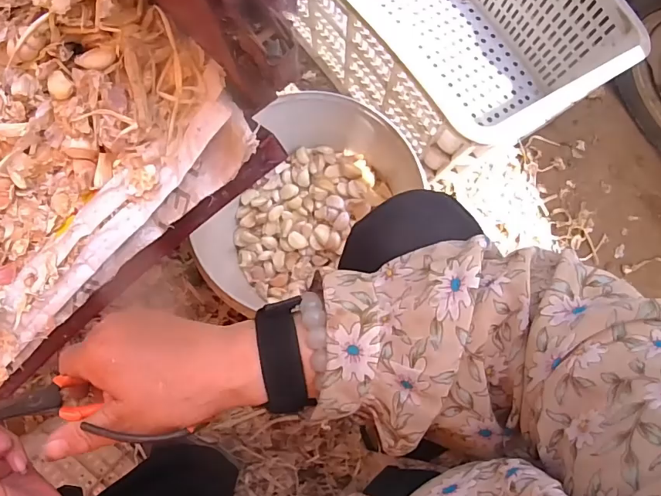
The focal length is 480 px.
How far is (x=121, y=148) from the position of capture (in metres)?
0.33

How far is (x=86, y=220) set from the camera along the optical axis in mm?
323

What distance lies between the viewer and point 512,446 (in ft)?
0.81

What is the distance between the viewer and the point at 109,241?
32.8 cm

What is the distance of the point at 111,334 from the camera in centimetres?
24.3

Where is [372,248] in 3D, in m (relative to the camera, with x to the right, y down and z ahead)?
(0.029, 0.000, 0.332)

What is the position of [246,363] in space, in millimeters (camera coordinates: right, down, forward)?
(-43, 60, 239)

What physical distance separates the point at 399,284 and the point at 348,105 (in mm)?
344

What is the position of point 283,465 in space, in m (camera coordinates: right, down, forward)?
(-0.067, 0.332, 0.674)

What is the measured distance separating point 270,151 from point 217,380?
0.651ft

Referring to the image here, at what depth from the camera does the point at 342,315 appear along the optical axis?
0.791 ft

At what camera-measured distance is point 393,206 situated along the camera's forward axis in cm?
33.8

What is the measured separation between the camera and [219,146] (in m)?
0.34

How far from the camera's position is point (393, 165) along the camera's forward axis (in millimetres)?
584
